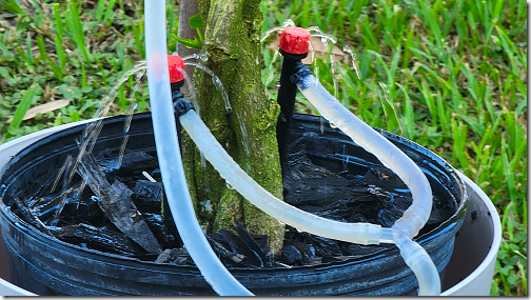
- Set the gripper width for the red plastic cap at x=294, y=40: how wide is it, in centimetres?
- Close to 1.4 cm.
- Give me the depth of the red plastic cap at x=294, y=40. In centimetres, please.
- The red plastic cap at x=294, y=40 sits about 44.5 cm away.
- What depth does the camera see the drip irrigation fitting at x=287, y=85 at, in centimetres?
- Close to 46.4 cm.
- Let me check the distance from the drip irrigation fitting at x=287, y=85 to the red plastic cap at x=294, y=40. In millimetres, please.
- approx 27 mm
